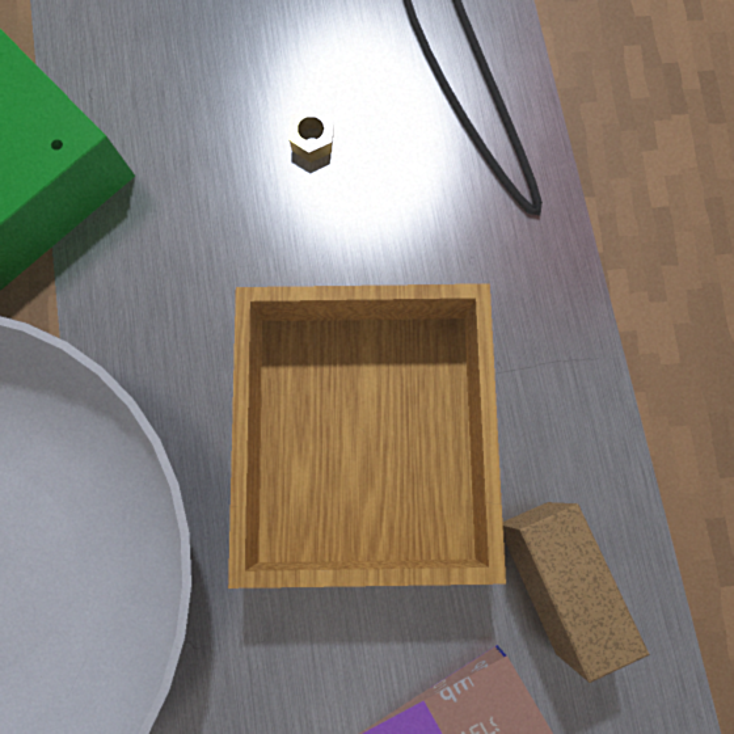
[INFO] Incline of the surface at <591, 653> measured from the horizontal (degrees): 0
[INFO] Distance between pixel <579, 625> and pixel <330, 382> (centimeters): 13.0
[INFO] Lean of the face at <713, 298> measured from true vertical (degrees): 90
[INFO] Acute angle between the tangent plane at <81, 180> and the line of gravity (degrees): 0
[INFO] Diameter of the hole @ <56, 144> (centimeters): 0.5
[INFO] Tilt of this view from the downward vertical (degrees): 11
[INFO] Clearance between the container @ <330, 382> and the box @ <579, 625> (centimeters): 0.5
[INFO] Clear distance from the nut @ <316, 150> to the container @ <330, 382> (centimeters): 7.0
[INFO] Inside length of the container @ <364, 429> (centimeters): 9.8
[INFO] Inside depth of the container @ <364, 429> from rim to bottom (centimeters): 3.0
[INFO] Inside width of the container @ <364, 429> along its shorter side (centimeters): 8.6
